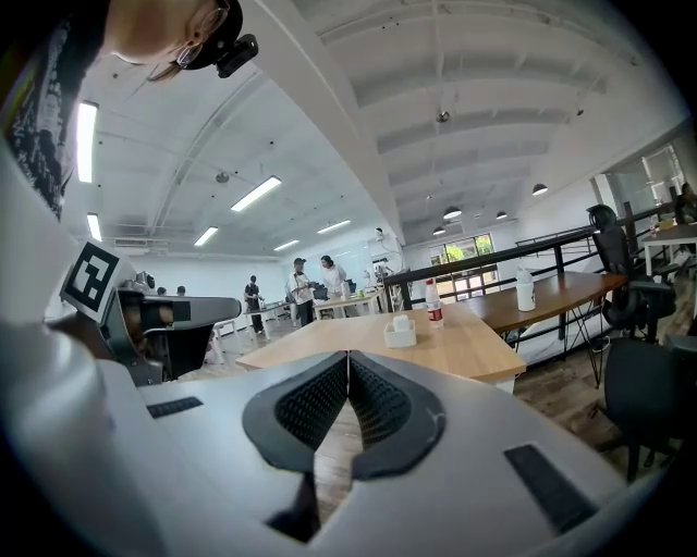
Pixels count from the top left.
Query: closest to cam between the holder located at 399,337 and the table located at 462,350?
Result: table
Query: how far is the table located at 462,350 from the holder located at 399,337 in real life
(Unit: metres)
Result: 0.235
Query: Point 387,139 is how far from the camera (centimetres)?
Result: 280.7
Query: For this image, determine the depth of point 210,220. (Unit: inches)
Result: 153.3
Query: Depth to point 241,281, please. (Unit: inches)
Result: 222.5
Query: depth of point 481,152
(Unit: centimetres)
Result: 309.5
